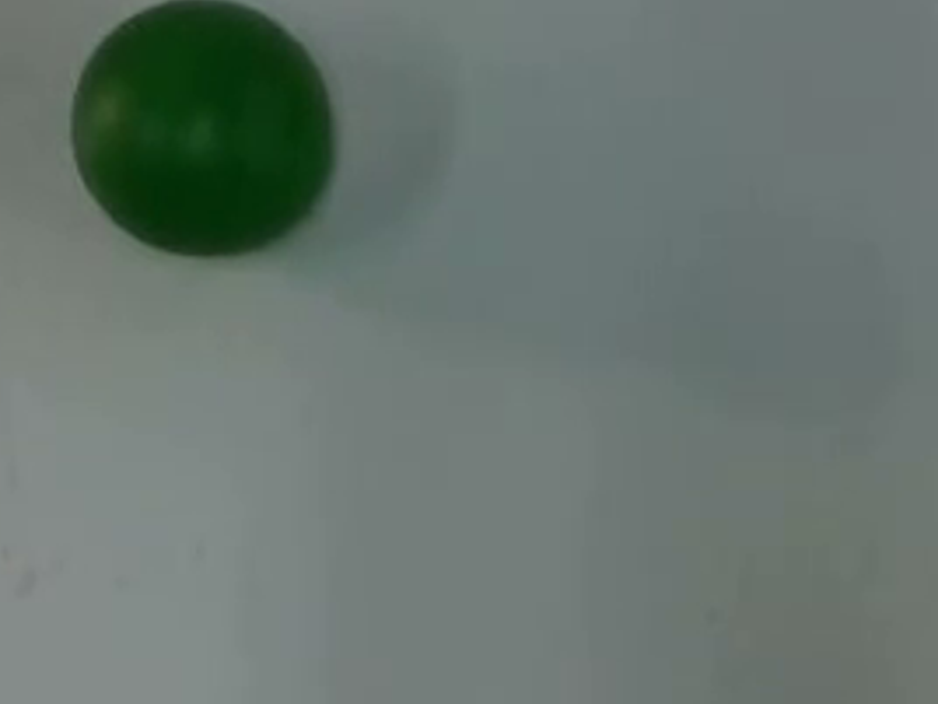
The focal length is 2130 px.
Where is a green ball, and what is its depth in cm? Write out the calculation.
Position in the image: (197, 131)
Opposite edges: (71, 127), (334, 127)
Apparent span = 334 - 71 = 263 px
Physical span: about 4.5 cm
Distance = focal length * physical span / apparent span = 2130 * 4.5 / 263 = 36.4 cm
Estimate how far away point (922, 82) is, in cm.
39.9
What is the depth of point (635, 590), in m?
0.37
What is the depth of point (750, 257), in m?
0.39
